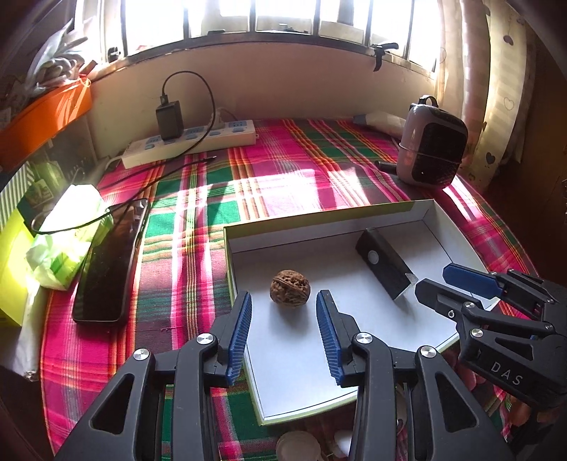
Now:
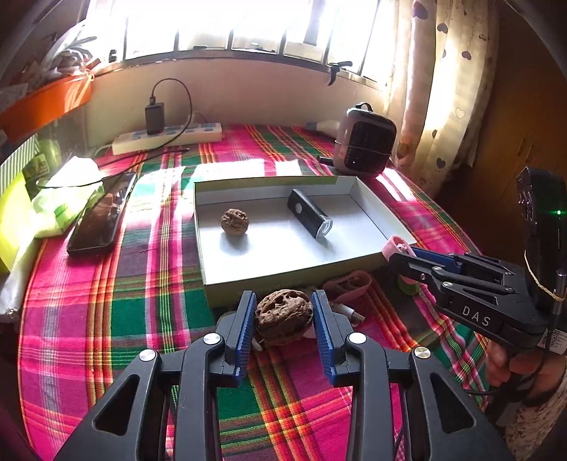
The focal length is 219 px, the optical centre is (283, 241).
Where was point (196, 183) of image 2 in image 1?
[228, 225]
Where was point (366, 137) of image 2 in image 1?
[437, 143]
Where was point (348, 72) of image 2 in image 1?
[392, 55]
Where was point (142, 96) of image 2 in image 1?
[152, 96]
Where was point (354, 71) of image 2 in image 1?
[400, 54]
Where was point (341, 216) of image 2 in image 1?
[418, 258]
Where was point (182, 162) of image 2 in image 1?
[208, 177]
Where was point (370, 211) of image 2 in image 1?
[449, 246]
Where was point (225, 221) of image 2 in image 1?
[277, 293]
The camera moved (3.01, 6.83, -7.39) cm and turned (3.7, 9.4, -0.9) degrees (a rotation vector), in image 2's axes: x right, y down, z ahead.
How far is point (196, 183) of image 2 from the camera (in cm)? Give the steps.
Match in image 1: (228, 225)
Lens distortion: too large to triangulate
Estimated depth ≈ 24.1 cm
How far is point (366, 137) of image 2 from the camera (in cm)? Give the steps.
Match in image 1: (437, 143)
Lens distortion: too large to triangulate
Estimated depth ≈ 34.8 cm
